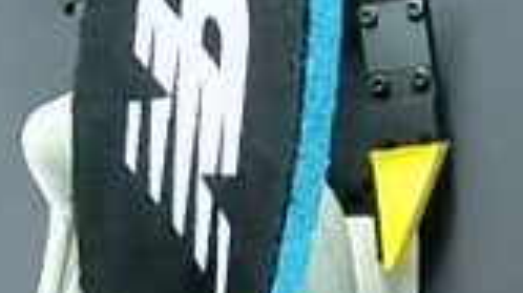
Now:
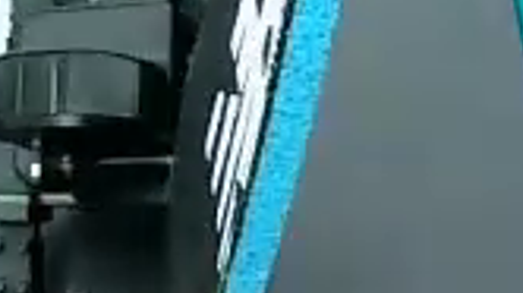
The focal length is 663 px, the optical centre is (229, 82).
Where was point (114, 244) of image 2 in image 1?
hidden
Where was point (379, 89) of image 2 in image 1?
out of view
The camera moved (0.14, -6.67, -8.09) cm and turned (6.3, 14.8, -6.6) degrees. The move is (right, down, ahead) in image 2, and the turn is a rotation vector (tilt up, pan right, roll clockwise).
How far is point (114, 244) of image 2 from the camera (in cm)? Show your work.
Same point in image 1: hidden, so can't triangulate
Estimated depth ~ 34.0 cm
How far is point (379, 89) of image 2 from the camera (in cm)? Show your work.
Same point in image 1: out of view, so can't triangulate
Estimated depth ~ 36.5 cm
